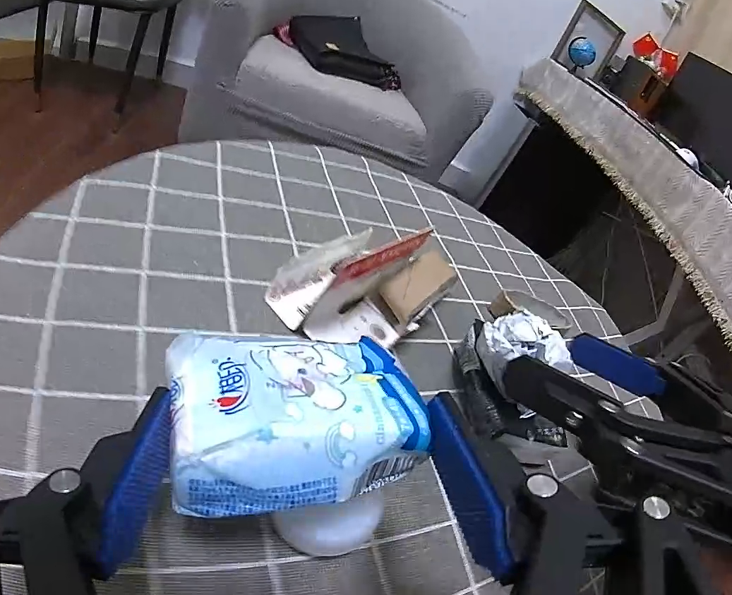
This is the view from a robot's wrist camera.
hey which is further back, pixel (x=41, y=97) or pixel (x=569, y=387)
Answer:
Pixel (x=41, y=97)
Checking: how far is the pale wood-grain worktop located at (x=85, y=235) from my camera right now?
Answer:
Can't see any pale wood-grain worktop
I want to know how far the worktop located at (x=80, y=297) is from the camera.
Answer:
153 mm
